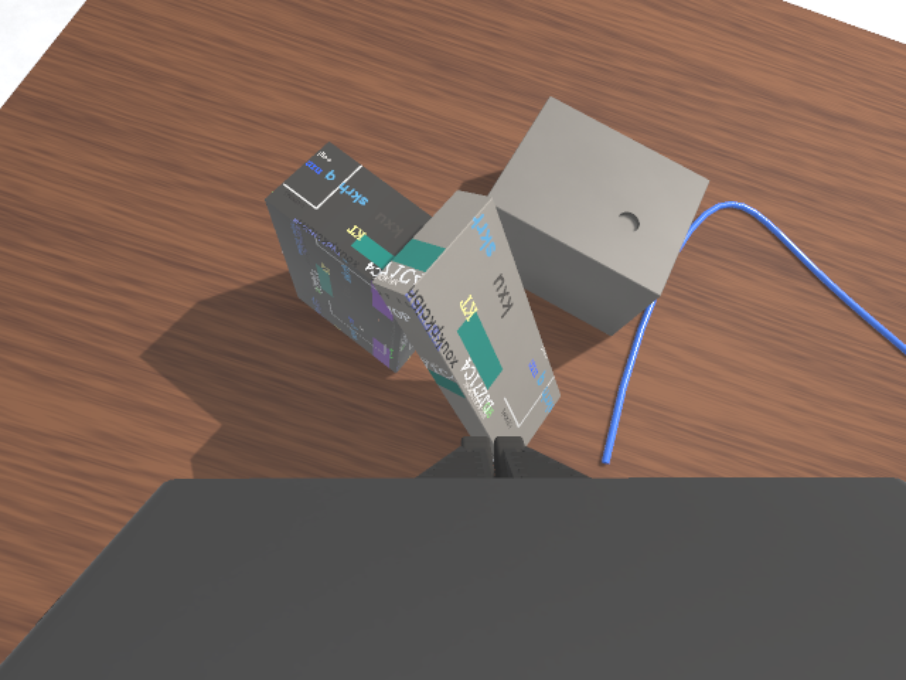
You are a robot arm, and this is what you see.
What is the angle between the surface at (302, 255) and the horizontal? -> 90 deg
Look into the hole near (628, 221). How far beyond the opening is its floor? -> 4 mm
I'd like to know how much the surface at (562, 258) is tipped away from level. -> 90 deg
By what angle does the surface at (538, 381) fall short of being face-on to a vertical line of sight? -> 56 deg
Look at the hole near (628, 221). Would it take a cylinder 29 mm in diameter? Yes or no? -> no
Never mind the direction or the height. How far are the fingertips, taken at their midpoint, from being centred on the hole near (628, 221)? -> 226 mm
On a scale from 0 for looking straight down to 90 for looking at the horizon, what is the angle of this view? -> 21 deg
